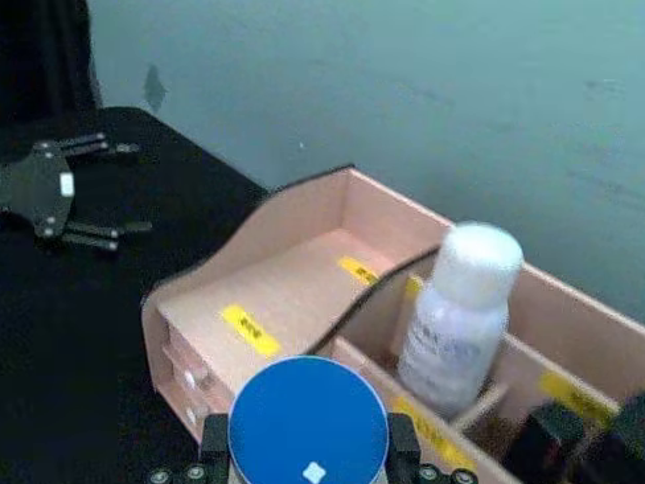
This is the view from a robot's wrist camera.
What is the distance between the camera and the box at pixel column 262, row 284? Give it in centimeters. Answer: Approximately 36.7 centimeters.
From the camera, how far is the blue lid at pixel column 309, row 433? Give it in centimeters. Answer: Approximately 14.9 centimeters.
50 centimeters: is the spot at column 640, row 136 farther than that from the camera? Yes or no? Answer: No.
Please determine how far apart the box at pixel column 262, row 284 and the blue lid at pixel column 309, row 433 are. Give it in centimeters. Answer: Approximately 22.3 centimeters.
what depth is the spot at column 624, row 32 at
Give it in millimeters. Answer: Approximately 334 millimeters.
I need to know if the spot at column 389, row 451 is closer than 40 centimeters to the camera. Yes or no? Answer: Yes.
